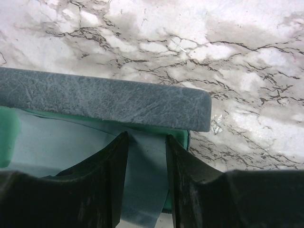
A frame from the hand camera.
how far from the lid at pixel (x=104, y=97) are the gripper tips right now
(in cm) 8.1 centimetres
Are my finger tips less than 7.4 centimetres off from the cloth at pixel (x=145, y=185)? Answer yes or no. yes
